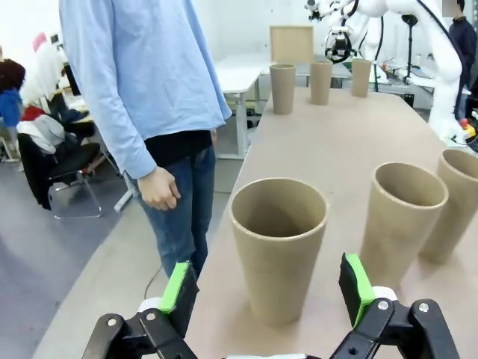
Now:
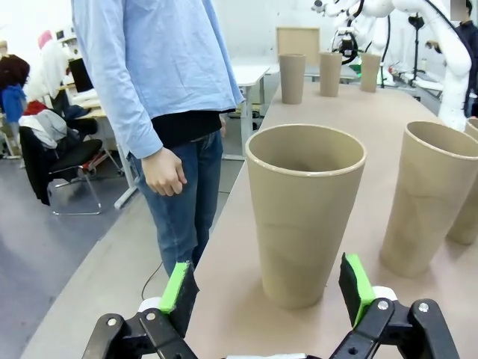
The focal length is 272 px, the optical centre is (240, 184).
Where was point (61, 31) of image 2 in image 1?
[56, 35]
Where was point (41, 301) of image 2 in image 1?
[47, 305]
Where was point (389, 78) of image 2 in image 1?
[382, 76]
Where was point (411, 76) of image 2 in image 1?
[405, 73]
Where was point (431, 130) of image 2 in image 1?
[400, 173]
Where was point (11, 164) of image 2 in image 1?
[10, 167]
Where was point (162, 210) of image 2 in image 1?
[160, 220]
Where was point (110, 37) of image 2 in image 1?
[101, 67]
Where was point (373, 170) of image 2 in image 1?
[350, 190]
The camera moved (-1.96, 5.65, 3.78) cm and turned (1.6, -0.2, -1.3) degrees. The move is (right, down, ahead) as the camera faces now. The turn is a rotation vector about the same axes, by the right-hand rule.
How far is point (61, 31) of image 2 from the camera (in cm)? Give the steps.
Same point in image 1: (56, 35)
Lens distortion: too large to triangulate
Depth by eye ≈ 198.1 cm
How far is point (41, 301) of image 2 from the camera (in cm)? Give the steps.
Same point in image 1: (47, 305)
Lens distortion: too large to triangulate
Depth by eye ≈ 115.2 cm
